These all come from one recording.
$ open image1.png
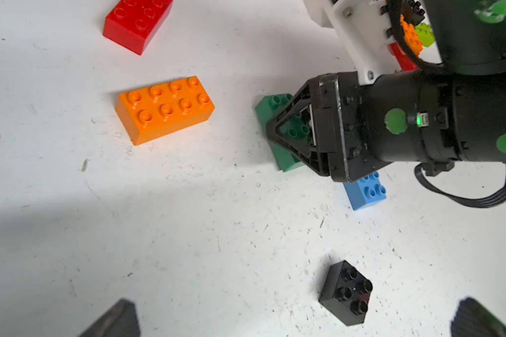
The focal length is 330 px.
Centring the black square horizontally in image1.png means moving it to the left.
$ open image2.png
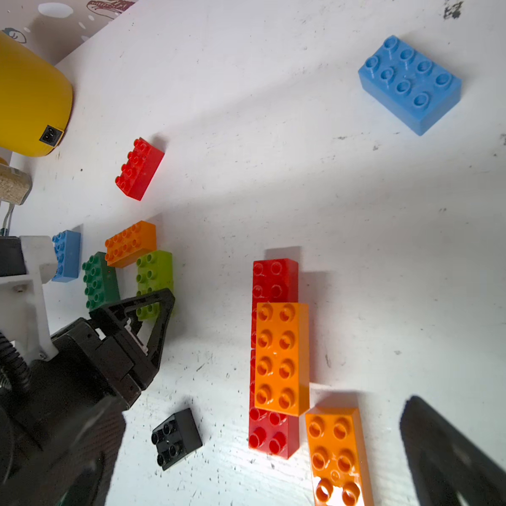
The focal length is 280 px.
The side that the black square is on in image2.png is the left.
